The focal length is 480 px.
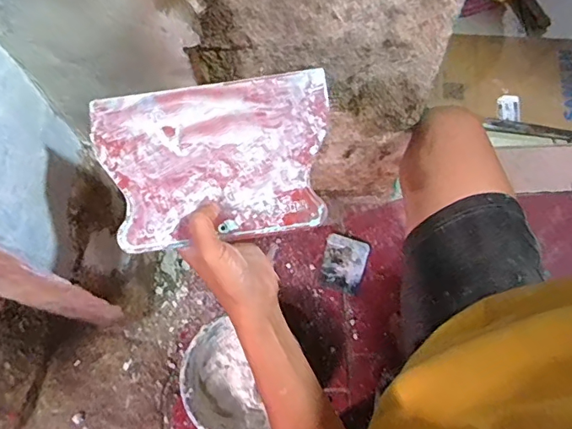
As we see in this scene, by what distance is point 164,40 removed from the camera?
0.462 metres

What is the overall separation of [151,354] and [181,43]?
1.849ft

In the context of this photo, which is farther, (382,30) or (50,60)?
(382,30)

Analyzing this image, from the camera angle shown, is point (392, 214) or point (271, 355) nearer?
point (271, 355)

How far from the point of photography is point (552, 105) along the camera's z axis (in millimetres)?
1148

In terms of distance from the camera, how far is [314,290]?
2.843 ft

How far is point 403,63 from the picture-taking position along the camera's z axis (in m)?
0.577

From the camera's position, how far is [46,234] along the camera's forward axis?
0.529 meters

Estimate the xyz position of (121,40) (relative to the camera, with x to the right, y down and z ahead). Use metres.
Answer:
(-0.159, -0.169, 0.464)

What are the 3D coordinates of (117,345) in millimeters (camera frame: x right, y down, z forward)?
(-295, 230, 836)

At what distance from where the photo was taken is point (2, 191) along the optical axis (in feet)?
1.473

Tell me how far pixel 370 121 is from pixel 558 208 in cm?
47.5

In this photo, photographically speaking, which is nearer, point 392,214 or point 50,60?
point 50,60

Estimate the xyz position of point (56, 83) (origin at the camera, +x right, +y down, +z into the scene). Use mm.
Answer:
(-243, -139, 506)

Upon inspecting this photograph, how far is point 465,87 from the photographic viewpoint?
1144mm

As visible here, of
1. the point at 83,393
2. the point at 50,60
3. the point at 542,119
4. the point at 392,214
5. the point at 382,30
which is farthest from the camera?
the point at 542,119

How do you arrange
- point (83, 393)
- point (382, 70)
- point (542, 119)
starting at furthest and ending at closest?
point (542, 119) > point (83, 393) > point (382, 70)

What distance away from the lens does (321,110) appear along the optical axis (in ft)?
1.394

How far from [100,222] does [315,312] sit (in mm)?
401

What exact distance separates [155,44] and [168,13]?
40 millimetres

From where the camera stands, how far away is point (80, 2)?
0.420 meters

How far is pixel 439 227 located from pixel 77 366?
2.133ft

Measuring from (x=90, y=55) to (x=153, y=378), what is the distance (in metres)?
0.553
